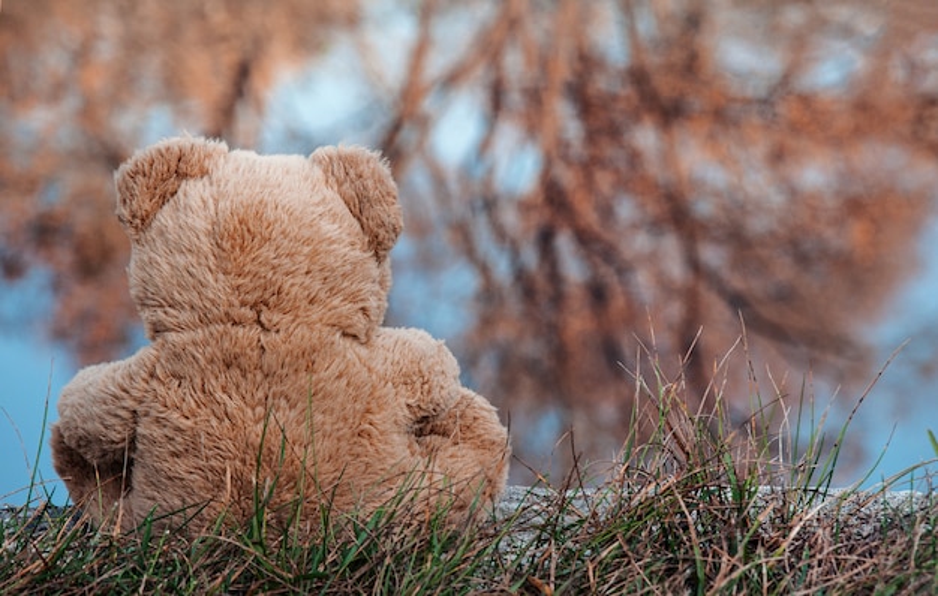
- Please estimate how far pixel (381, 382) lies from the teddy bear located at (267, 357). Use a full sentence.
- The direct distance between pixel (381, 382) and the teddy bear located at (267, 357) works out to 81 mm.
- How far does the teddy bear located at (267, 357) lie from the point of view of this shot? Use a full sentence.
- The z-distance from the camera to the teddy bear located at (267, 357) is 874 mm.
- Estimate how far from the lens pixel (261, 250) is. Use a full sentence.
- From the look of it, pixel (261, 250) is 877 mm from the camera.
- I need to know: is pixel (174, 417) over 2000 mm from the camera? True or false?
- False.
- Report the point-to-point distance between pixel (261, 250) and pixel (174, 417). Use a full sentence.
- Measured point to point, pixel (261, 250) and pixel (174, 417) are 124 mm apart.
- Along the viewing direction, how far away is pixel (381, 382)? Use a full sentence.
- Relative to the camera, pixel (381, 382) sits at a depth of 906 mm.
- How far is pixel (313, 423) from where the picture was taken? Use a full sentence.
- The z-distance from the camera to pixel (313, 423) is 878 mm.
